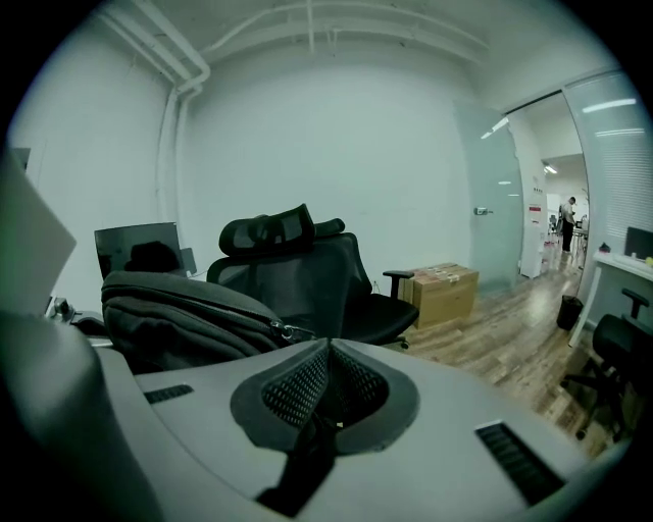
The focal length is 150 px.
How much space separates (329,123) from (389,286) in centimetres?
177.6

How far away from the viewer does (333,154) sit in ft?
4.179

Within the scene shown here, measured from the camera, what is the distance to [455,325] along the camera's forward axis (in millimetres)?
1210

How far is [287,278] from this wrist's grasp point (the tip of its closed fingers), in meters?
0.374

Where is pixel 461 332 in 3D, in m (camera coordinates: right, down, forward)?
(1.245, 0.662, 1.103)

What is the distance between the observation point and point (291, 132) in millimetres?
1198

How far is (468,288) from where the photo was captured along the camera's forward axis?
48.21 inches

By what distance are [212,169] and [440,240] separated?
2.497m

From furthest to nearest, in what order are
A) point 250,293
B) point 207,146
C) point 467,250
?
point 467,250 → point 207,146 → point 250,293

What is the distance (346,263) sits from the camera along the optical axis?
0.454 metres

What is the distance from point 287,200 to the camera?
52.88 inches

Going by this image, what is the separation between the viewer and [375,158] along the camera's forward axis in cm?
129.2

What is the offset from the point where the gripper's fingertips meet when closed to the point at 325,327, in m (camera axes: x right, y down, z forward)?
(0.001, 0.123, 0.290)

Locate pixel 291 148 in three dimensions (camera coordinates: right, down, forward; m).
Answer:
(-0.346, -1.067, 1.236)

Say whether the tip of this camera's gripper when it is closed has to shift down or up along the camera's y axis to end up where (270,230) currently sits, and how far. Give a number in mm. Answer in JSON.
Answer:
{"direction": "up", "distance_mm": 163}

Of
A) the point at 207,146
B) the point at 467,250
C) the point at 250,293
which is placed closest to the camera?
the point at 250,293

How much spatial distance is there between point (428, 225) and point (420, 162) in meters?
0.670

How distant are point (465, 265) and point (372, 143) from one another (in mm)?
1761

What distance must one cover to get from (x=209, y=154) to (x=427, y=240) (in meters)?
2.441

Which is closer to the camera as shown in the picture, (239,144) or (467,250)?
(239,144)

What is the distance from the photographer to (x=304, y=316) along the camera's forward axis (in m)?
0.416

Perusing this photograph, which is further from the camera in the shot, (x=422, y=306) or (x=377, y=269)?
(x=377, y=269)

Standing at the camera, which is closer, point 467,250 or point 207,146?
point 207,146

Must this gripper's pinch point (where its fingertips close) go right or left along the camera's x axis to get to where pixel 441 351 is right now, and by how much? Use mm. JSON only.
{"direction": "right", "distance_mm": 931}

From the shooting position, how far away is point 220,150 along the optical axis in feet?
3.805

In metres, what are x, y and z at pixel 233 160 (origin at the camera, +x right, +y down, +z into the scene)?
(-0.923, -0.988, 1.203)

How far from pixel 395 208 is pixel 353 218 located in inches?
17.19
